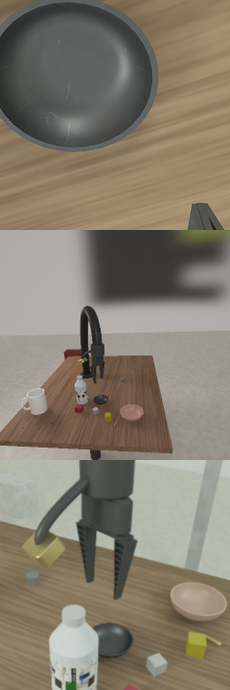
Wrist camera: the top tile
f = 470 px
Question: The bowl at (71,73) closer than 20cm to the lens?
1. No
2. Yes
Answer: 1

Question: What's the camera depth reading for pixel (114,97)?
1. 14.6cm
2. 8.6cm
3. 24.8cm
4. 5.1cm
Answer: 3

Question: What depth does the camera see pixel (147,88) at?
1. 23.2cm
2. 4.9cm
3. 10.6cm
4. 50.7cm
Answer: 1

